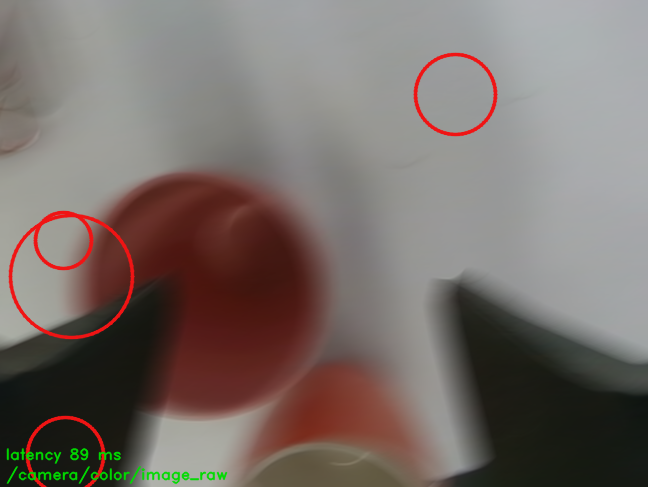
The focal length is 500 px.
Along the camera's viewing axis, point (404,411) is 21.6 cm out.
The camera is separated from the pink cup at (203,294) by 23.6 cm.
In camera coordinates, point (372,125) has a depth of 24.2 cm.
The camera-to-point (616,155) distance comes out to 23.9 cm.
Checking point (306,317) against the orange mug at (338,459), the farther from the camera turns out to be the orange mug at (338,459).
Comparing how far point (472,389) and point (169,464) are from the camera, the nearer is point (472,389).
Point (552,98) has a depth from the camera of 23.7 cm.
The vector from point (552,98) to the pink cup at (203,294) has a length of 19.0 cm.
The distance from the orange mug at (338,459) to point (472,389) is 15.0 cm.
